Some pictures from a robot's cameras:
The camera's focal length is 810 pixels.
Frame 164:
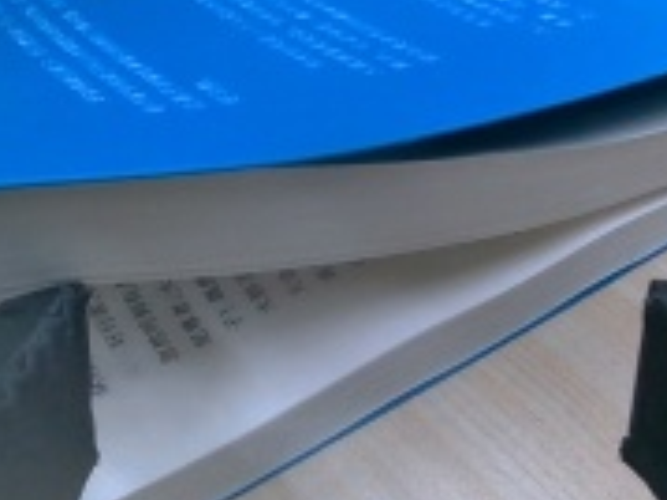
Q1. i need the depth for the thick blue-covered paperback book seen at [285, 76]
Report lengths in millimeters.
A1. 120mm.

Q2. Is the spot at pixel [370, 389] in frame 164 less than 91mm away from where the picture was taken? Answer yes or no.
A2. No.

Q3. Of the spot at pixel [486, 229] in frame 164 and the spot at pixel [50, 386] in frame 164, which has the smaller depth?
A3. The spot at pixel [50, 386] in frame 164.

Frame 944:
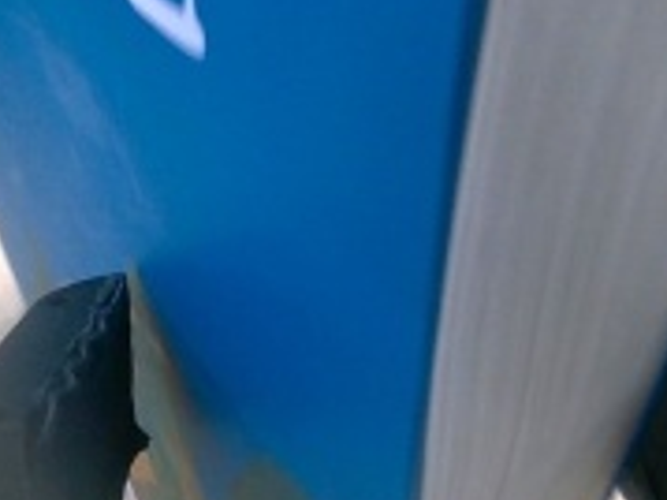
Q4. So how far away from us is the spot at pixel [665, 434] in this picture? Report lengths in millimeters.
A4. 81mm.

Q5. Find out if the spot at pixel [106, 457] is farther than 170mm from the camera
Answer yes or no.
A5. No.

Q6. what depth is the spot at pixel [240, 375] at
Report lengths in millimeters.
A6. 90mm.

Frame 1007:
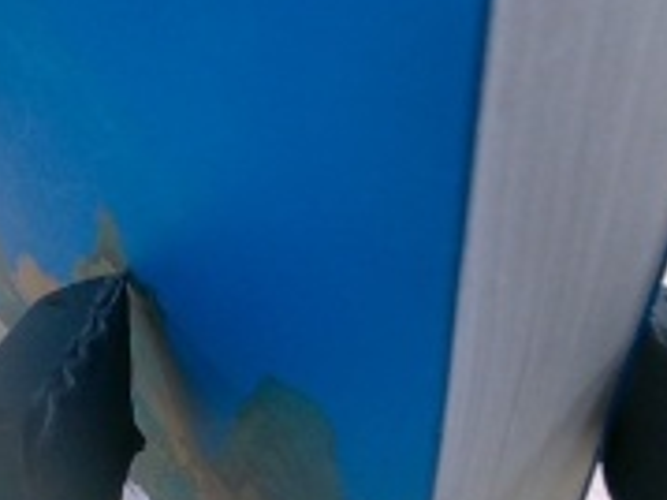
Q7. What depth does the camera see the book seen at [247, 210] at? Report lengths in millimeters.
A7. 67mm.

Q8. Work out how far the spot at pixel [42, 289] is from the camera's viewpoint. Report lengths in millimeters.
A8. 160mm.

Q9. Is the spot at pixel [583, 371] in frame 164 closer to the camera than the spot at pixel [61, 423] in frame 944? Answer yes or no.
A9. No.

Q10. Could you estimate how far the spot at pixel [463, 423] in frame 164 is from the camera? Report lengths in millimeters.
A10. 153mm.

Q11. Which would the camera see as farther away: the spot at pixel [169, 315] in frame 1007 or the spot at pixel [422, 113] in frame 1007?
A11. The spot at pixel [169, 315] in frame 1007.

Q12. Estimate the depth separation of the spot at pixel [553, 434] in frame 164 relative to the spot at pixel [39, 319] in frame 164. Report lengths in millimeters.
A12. 68mm.

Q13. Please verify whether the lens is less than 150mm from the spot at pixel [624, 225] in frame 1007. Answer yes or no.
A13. Yes.

